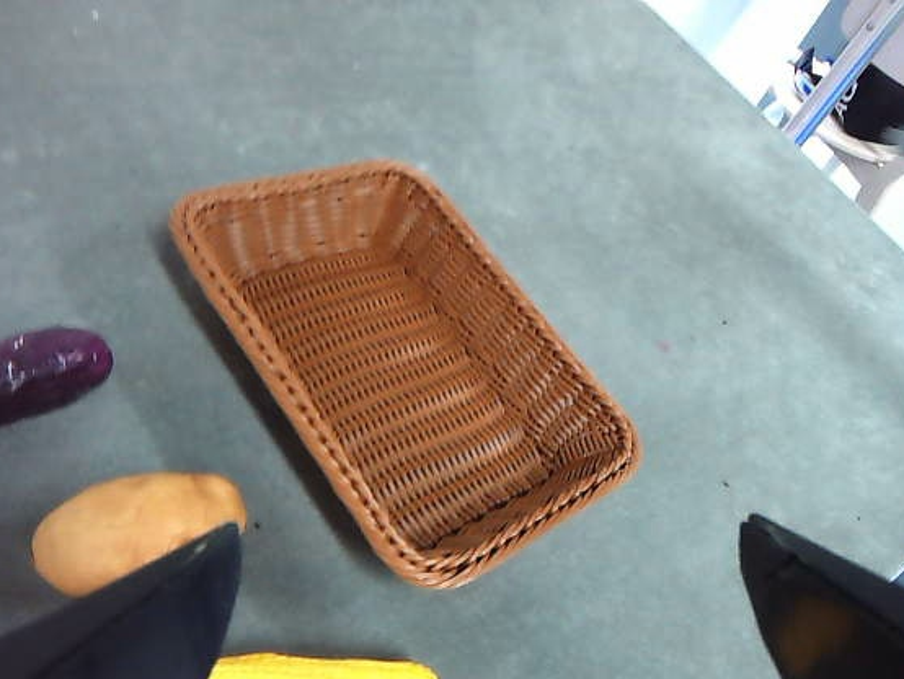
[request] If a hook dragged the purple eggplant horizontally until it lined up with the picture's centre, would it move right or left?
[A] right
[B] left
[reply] [A]
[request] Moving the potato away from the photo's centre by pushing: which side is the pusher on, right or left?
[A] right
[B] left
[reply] [A]
